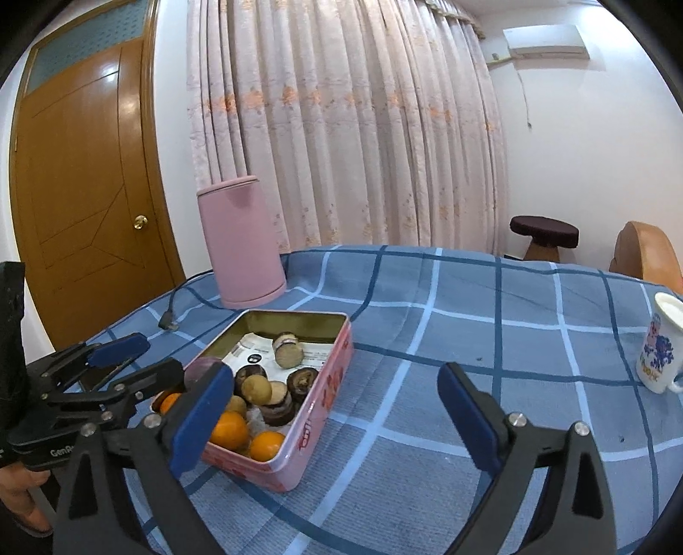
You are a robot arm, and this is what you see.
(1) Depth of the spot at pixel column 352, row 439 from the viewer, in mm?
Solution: I'd say 191 millimeters.
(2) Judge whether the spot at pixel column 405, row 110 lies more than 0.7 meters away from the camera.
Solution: yes
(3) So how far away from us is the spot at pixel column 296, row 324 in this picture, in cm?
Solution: About 32 centimeters from the camera.
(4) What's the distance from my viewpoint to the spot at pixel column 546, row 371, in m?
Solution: I'd estimate 0.21 meters.
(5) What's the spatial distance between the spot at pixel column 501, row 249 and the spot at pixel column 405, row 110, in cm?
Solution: Around 165 centimeters.
